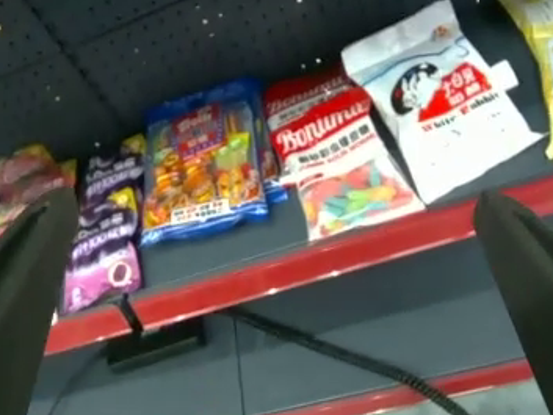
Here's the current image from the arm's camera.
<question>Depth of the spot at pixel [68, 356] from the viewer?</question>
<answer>Approx. 104.9 cm.</answer>
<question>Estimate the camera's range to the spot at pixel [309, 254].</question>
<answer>Approx. 57.7 cm.</answer>
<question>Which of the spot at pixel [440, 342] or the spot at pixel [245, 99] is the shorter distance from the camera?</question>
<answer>The spot at pixel [245, 99].</answer>
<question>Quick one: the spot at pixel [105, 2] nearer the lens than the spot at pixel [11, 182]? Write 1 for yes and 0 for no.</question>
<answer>1</answer>
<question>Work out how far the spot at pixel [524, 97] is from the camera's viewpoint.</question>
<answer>Approx. 59.7 cm.</answer>
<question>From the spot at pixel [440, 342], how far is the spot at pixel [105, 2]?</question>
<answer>Approx. 71.6 cm.</answer>
